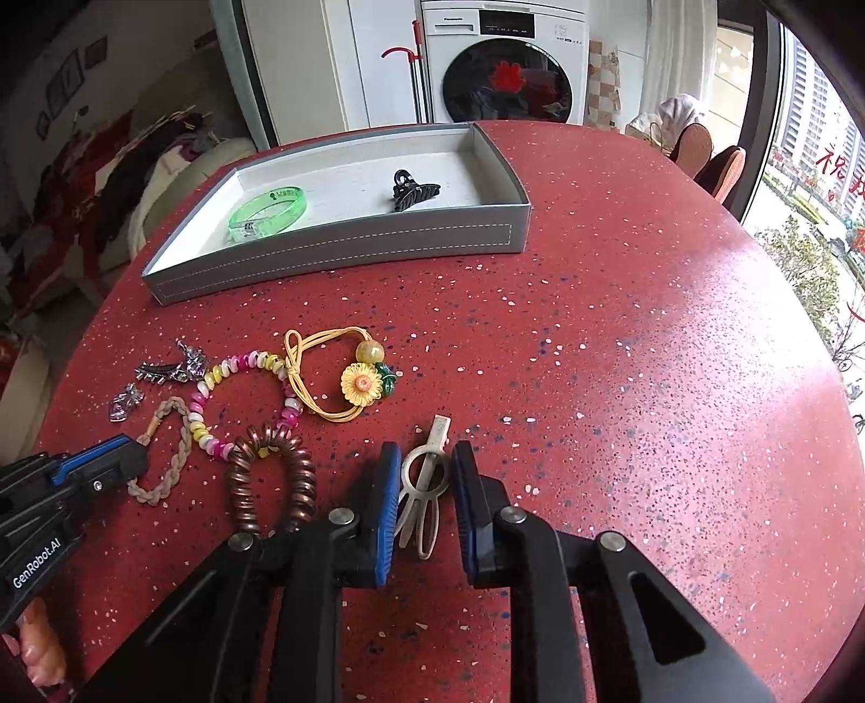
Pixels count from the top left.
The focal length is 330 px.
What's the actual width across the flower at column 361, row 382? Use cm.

1.8 centimetres

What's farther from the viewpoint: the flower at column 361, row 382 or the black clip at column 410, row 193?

the black clip

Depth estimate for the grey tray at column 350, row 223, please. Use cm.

17.4 centimetres

